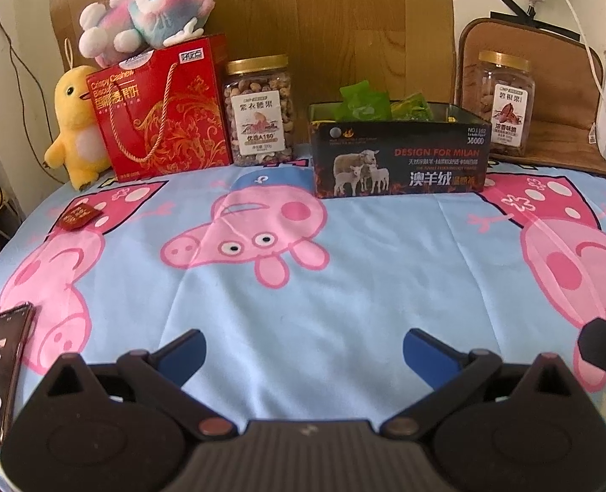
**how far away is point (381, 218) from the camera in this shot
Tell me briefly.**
The z-distance from the camera to point (381, 218) is 0.298 m.

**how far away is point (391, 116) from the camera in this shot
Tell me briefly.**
The z-distance from the camera to point (391, 116) is 0.360 m.

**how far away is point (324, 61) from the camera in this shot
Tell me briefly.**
The z-distance from the camera to point (324, 61) is 0.469 m.

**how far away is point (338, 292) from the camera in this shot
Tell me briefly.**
The z-distance from the camera to point (338, 292) is 0.230 m.

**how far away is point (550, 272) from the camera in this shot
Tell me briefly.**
The z-distance from the camera to point (550, 272) is 0.218 m.

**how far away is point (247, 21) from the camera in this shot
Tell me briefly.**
The z-distance from the camera to point (247, 21) is 0.425 m.

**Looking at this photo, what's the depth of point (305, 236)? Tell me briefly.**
Seen from the camera, point (305, 236) lies at a depth of 0.286 m.

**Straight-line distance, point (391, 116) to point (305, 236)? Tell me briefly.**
The actual distance between point (391, 116) and point (305, 236) is close to 0.202 m.

